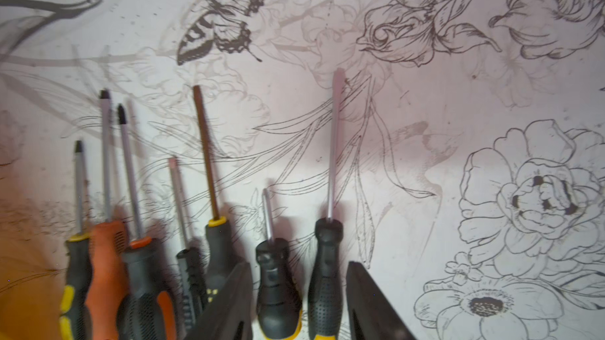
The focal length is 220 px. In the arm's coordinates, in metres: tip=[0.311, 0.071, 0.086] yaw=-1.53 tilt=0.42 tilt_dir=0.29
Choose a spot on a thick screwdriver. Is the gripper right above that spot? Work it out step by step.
Thick screwdriver: pixel (325, 286)
Where the gripper would land: (311, 214)
Gap right in the picture: about 0.011 m
Gap up in the picture: about -0.041 m
Picture right, in the arm's axes = (cos(yaw), sin(yaw)) = (cos(-1.53), sin(-1.53)) = (0.041, -0.999)
Picture up, in the arm's axes = (-sin(yaw), cos(yaw)) = (0.999, 0.041)
Move = gap right * picture right + gap up * picture up = 0.011 * (0.041, -0.999) + (-0.041) * (0.999, 0.041) = (-0.041, -0.013) m
New position = tip + move = (0.311, 0.071) + (-0.041, -0.013) = (0.270, 0.058) m
Length of the move = sqrt((-0.041)^2 + (-0.013)^2) = 0.043 m
Lined up (within 0.02 m)? 0.043 >= 0.02, so no
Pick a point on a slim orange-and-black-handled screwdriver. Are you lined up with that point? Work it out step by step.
Slim orange-and-black-handled screwdriver: pixel (106, 301)
Where the gripper would land: (311, 214)
Gap right in the picture: about -0.154 m
Gap up in the picture: about -0.063 m
Picture right, in the arm's axes = (cos(yaw), sin(yaw)) = (cos(-1.53), sin(-1.53)) = (0.041, -0.999)
Picture up, in the arm's axes = (-sin(yaw), cos(yaw)) = (0.999, 0.041)
Move = gap right * picture right + gap up * picture up = -0.154 * (0.041, -0.999) + (-0.063) * (0.999, 0.041) = (-0.069, 0.151) m
New position = tip + move = (0.311, 0.071) + (-0.069, 0.151) = (0.242, 0.222) m
Length of the move = sqrt((-0.069)^2 + 0.151^2) = 0.166 m
Lined up (within 0.02 m)? 0.166 >= 0.02, so no
